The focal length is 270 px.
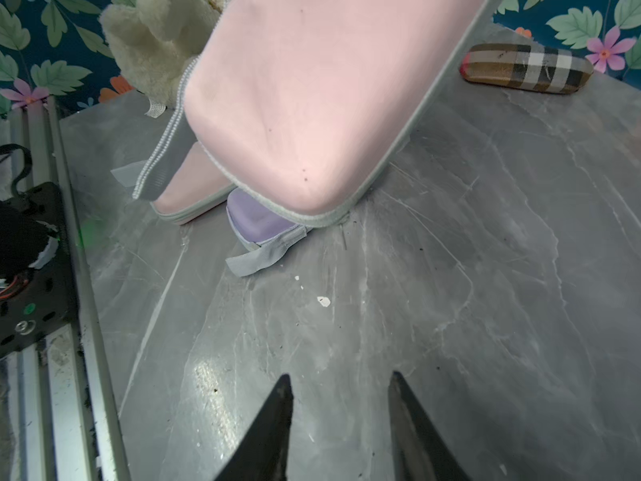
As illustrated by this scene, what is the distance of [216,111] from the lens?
4.15 inches

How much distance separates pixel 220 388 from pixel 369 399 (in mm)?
127

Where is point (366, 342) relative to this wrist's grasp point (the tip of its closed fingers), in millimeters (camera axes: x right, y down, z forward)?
(37, 36, 145)

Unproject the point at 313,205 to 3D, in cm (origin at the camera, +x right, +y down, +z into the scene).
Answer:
(-0.2, -1.2, 9.5)

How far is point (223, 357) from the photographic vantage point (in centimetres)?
24.9

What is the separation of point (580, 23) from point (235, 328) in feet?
2.021

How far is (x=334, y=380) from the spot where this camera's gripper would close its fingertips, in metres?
0.148

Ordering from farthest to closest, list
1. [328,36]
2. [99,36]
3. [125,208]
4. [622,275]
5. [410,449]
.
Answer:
[99,36] → [125,208] → [622,275] → [328,36] → [410,449]

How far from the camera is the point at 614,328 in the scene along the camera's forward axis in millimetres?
221

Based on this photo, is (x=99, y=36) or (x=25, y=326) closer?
(x=25, y=326)

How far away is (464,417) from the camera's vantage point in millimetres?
207

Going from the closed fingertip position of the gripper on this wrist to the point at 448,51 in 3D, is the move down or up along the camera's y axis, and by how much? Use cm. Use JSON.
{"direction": "up", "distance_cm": 10.7}

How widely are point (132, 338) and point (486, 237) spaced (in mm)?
365

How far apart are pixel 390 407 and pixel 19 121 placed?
681 mm

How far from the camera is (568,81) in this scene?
32.7 cm

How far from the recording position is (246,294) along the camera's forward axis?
0.901 feet

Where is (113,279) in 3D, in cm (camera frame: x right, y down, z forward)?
(-22.3, 3.9, 30.3)

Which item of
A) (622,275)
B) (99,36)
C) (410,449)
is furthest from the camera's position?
(99,36)

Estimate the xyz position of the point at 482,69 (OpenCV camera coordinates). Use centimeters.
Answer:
(22.8, -22.4, 36.3)

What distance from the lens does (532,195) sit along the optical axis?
28.9 cm

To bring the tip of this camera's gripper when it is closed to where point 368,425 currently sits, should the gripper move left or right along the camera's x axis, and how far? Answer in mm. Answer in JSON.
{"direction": "right", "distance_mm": 33}

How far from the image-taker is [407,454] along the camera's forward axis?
64 millimetres

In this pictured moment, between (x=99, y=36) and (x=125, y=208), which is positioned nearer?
(x=125, y=208)

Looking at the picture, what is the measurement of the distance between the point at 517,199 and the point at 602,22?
0.317 m

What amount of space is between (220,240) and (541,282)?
33.0 centimetres

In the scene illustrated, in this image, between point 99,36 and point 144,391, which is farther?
point 99,36

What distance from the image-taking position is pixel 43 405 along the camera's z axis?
0.249 meters
